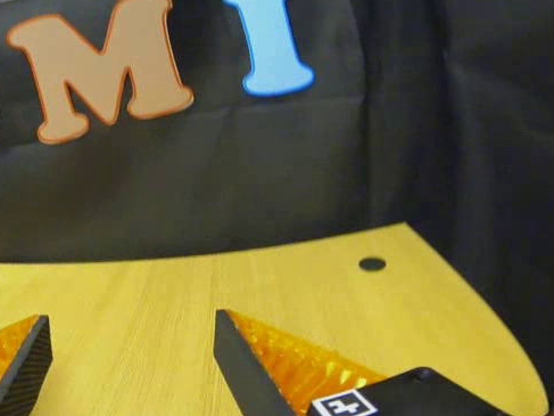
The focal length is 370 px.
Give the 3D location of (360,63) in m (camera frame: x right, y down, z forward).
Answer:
(0.219, -0.356, 0.801)

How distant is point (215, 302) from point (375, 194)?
1.696ft

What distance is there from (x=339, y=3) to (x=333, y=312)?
0.712 metres

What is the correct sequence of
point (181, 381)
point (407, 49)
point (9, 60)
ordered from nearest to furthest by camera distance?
point (181, 381), point (9, 60), point (407, 49)

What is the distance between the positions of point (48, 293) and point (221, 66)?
2.063ft

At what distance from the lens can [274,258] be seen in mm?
762

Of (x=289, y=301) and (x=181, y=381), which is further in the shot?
(x=289, y=301)

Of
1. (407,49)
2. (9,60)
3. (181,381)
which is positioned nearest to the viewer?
(181,381)

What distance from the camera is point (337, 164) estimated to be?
863mm

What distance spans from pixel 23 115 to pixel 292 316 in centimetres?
68.9

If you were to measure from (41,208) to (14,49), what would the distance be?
0.415m

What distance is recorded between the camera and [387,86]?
33.16 inches

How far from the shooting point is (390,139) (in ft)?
2.908

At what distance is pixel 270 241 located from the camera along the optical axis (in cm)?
88.0

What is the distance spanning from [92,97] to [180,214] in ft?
1.121

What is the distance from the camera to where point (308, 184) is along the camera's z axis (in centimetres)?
85.8

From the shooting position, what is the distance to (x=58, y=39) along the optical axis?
0.599 metres

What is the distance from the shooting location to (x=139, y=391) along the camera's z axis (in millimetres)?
387

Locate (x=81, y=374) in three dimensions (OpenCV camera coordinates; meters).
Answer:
(-0.232, 0.257, 0.403)

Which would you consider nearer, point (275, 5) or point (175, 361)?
point (175, 361)

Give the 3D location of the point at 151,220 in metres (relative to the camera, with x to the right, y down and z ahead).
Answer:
(-0.271, 0.030, 0.787)

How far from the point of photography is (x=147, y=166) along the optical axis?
29.30 inches

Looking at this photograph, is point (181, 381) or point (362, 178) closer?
point (181, 381)
